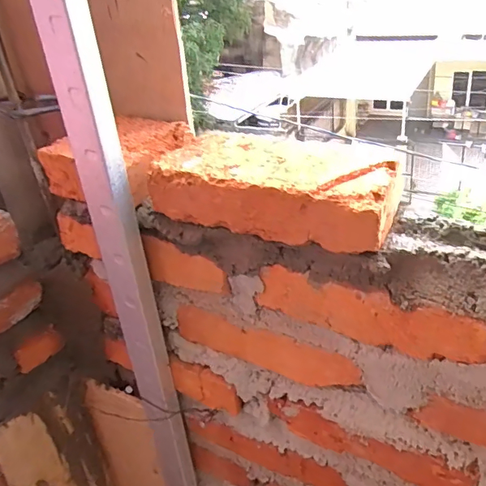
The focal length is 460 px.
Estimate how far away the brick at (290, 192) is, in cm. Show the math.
Edges: (149, 177), (399, 204)
Actual size ≈ 20.9 cm
Size in pixels = √((399 − 149)² + (204 − 177)²) = 251 px
Distance from the camera = focal length × actual size ÷ size in pixels = 460 × 20.9 ÷ 251 = 38.3 cm
